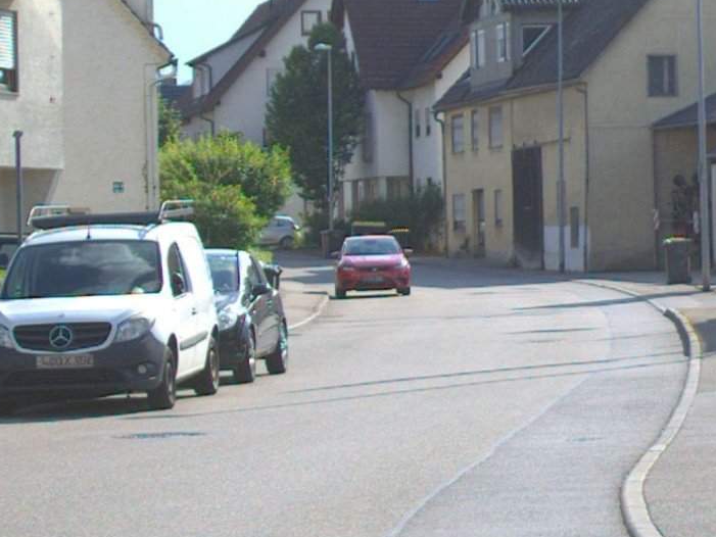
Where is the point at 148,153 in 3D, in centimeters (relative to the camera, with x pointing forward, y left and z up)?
(7104, 423, 230)

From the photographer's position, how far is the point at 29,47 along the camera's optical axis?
188 feet

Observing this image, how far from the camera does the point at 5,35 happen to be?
56239 mm

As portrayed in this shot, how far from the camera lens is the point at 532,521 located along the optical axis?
59.7 feet

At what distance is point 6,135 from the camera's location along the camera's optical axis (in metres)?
56.2

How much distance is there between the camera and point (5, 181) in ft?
193

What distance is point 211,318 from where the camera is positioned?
3336cm

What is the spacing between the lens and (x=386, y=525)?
1792 cm

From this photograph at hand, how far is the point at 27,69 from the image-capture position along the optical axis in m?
57.2

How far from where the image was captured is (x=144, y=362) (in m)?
32.4
